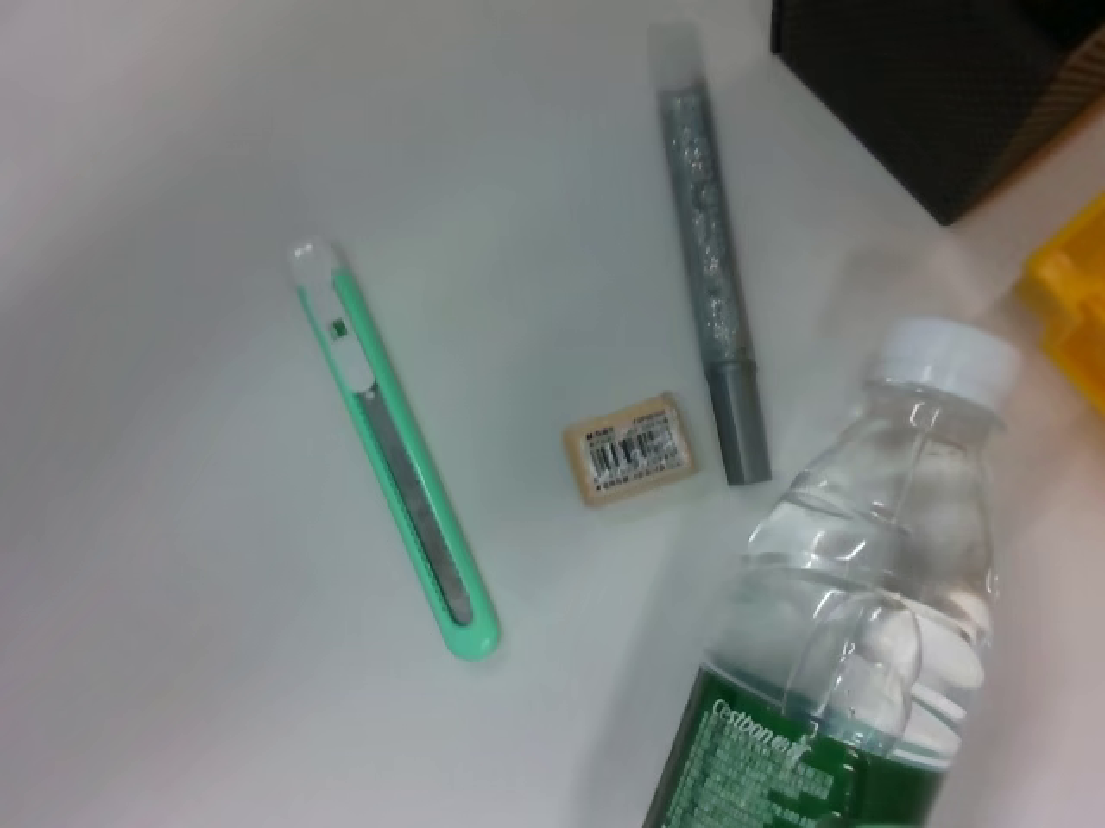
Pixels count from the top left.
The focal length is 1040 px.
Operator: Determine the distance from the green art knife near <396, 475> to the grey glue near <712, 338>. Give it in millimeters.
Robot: I get 96 millimeters.
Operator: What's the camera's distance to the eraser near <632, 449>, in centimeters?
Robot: The eraser near <632, 449> sits about 28 centimeters away.
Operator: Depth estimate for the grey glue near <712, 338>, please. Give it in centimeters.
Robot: It's roughly 28 centimeters from the lens.
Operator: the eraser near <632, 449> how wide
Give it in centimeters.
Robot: Approximately 2 centimeters.
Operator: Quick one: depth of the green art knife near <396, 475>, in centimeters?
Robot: About 29 centimeters.
